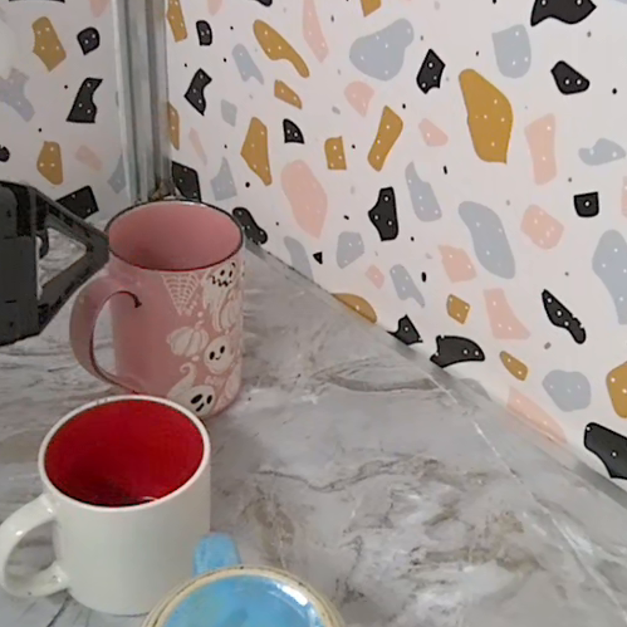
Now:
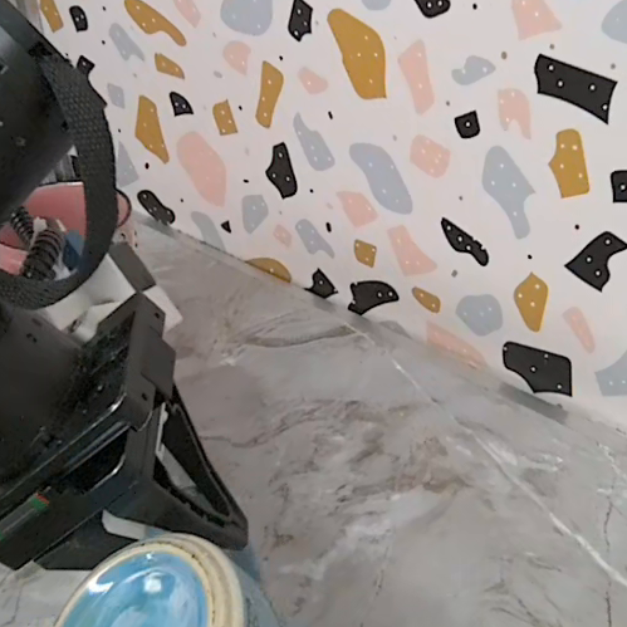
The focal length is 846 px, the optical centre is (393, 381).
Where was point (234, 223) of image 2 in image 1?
[327, 255]
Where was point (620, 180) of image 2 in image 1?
out of view
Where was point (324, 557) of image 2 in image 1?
[393, 621]
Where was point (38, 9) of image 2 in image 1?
[164, 17]
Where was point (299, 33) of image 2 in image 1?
[427, 85]
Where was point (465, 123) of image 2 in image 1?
[584, 202]
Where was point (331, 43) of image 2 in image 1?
[458, 101]
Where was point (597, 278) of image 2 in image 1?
out of view
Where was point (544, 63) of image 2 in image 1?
out of view
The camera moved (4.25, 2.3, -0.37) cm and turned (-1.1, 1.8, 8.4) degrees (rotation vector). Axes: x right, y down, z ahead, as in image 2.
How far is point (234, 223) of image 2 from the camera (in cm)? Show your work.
In image 1: (327, 255)
Lens distortion: small, but non-square pixels can throw off triangulation
Depth ≈ 73.8 cm
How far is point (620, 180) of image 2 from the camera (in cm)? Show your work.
In image 1: out of view, so can't triangulate
Depth ≈ 51.8 cm
